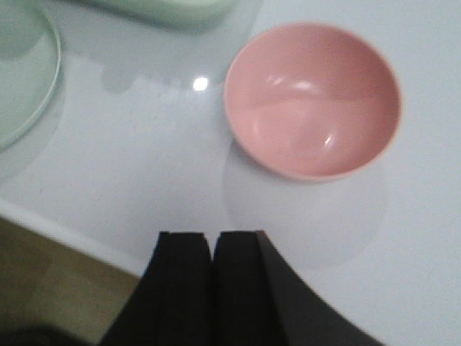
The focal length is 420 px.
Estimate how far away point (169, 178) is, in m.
0.357
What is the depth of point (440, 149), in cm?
36.7
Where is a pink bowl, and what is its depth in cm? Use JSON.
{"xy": [312, 96], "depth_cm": 37.5}
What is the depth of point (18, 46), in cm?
40.2
